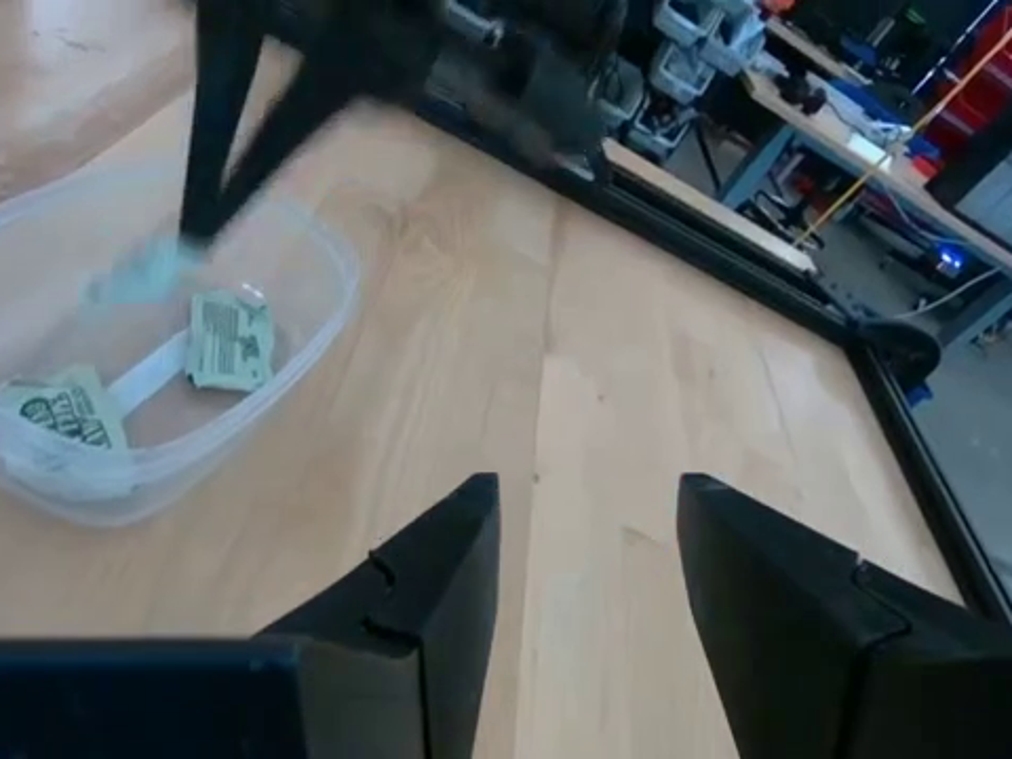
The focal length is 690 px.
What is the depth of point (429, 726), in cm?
6.2
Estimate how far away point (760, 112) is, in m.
2.11
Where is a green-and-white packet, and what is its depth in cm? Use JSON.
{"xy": [228, 365], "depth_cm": 25.6}
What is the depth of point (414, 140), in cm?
46.8
